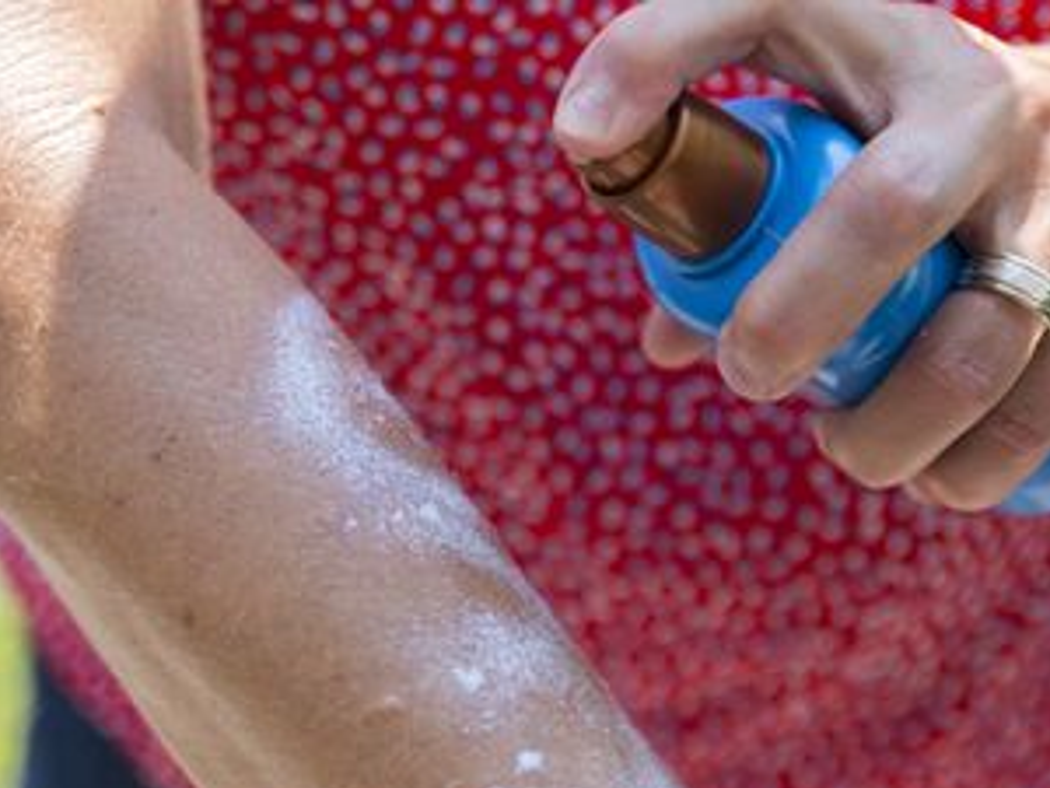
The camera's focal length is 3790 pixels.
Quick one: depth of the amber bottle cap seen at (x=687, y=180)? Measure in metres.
0.673 m or so.
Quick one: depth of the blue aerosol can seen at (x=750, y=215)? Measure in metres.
0.682 m or so.
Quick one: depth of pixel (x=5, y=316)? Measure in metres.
0.655 m or so.
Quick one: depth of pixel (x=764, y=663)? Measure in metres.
0.800 m or so.
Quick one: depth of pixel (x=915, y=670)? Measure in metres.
0.817 m or so.
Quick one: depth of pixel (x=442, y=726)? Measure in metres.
0.653 m or so.
